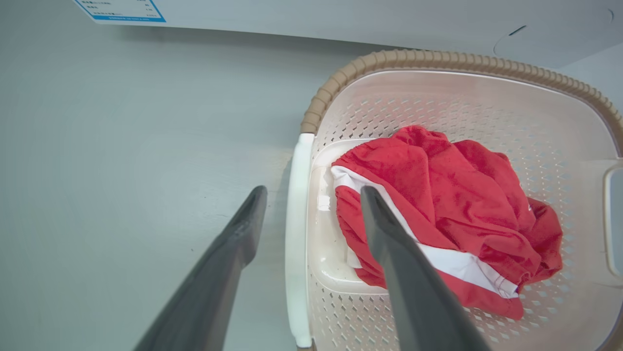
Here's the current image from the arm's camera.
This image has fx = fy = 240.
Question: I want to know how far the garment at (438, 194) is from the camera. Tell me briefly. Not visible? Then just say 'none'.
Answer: 8.3 inches from the camera.

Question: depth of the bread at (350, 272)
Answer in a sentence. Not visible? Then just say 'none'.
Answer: none

